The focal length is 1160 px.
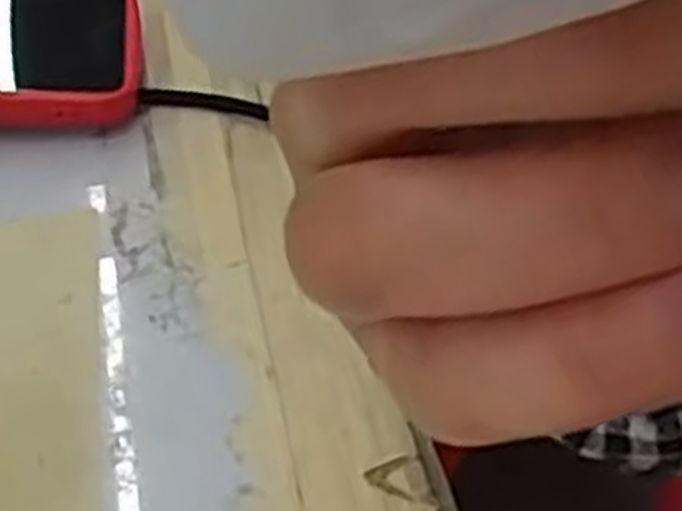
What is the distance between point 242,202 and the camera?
0.381 m

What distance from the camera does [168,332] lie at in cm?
34.0

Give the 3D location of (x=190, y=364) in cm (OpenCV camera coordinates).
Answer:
(-4.3, 3.1, 33.0)

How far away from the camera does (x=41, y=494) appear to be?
297 millimetres

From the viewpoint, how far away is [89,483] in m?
0.299

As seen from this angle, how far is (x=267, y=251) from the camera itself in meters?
0.363

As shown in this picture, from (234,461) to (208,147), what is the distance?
0.440ft

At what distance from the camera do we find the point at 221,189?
386 millimetres

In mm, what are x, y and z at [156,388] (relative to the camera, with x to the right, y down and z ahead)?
(-52, 37, 323)

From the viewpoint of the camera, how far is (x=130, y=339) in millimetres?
336

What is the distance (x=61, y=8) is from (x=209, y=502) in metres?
0.231

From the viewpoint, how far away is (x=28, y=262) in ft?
1.166

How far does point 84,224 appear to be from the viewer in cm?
37.3

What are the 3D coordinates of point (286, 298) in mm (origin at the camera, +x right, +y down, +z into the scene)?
(-17, 13, 348)
